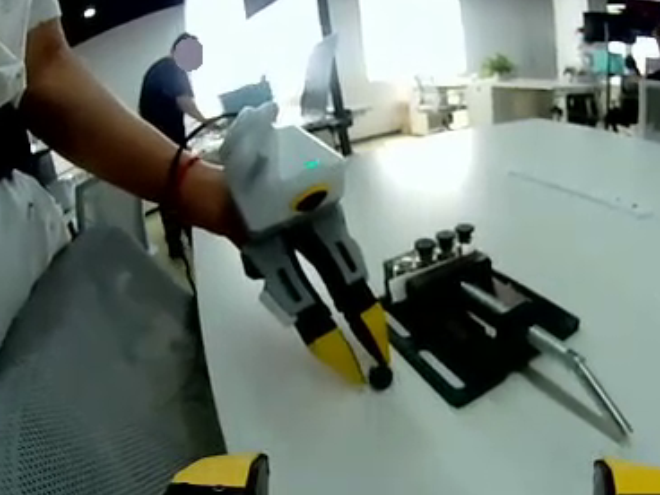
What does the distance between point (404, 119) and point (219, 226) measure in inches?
192.16

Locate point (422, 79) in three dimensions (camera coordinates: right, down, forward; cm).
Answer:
(103.1, -207.6, 426.7)

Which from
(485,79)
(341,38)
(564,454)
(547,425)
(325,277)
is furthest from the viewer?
(341,38)

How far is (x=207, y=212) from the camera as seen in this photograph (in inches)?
11.33

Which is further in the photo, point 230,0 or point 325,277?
point 230,0

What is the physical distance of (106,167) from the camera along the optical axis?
28.8 centimetres

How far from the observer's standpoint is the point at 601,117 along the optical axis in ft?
10.15

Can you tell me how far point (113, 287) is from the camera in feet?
1.20

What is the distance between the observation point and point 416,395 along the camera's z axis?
0.26 metres

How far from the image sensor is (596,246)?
37.0cm

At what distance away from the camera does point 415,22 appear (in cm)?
426.6

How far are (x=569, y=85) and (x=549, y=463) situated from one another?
156.19 inches

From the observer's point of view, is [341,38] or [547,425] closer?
[547,425]

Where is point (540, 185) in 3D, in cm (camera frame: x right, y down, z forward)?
(35.1, -11.2, 57.1)

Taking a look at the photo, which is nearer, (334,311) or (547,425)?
(547,425)

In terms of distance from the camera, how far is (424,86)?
13.555 ft

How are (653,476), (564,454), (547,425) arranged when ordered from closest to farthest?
(653,476) < (564,454) < (547,425)

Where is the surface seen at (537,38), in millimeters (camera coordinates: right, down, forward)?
(2939, -3339, 4607)

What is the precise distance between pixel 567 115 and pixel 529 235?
3783mm

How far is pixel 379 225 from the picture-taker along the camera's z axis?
21.42 inches

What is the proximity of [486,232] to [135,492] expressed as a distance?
0.46 meters

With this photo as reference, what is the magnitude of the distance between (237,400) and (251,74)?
173.78 inches

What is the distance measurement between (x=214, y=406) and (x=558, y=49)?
5888mm
